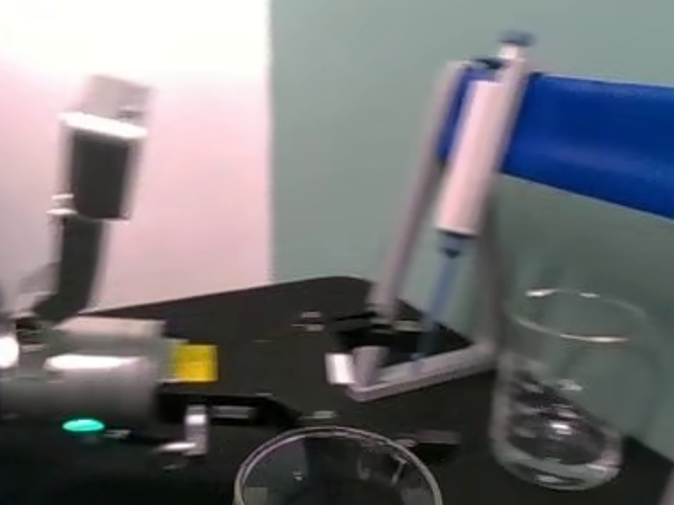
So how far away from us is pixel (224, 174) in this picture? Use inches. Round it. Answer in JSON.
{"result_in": 43}

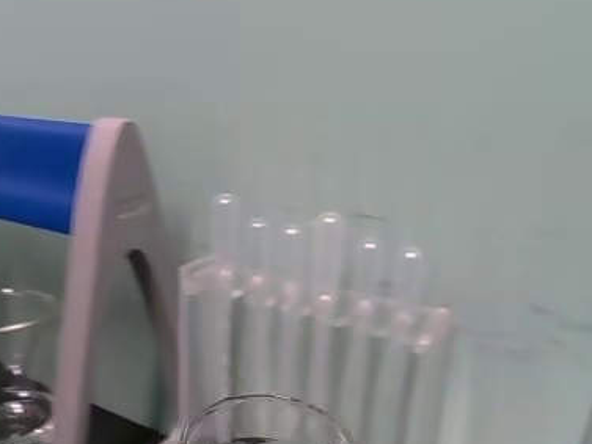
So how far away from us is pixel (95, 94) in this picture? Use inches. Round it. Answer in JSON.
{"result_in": 19}

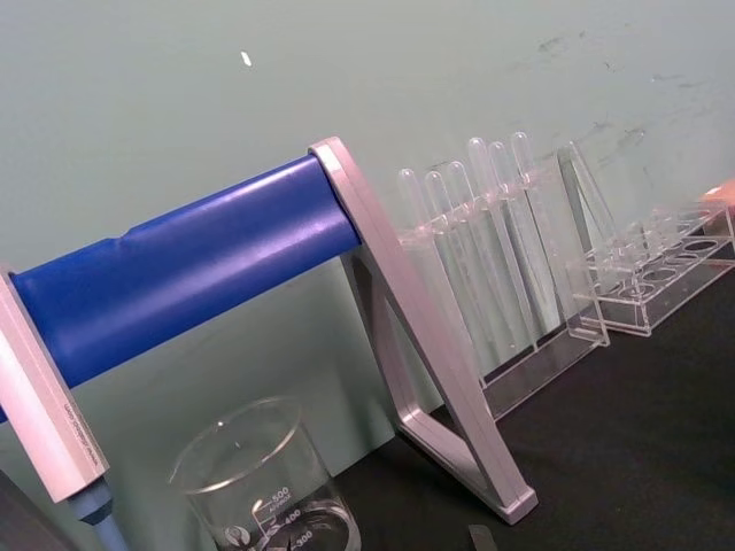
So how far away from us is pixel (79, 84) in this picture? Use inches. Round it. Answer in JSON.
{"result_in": 15}

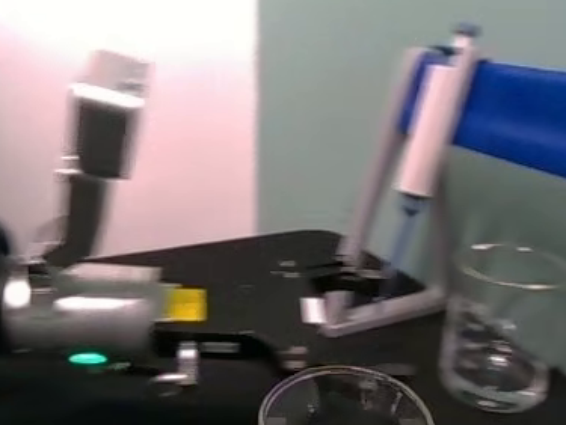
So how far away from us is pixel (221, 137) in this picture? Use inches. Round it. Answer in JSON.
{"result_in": 43}

